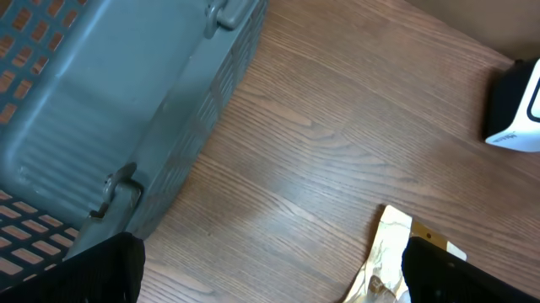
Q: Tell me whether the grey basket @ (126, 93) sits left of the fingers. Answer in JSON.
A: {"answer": true}
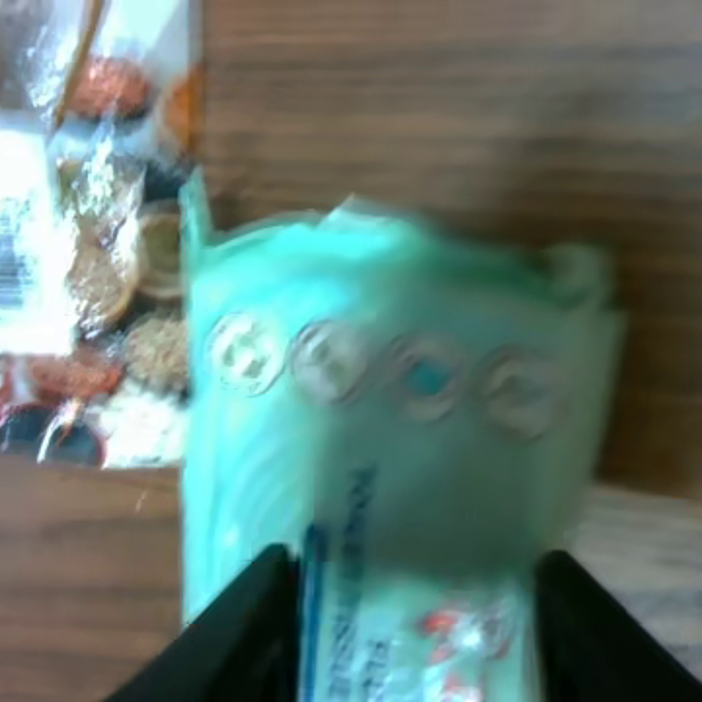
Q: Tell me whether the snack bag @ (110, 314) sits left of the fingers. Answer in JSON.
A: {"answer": true}
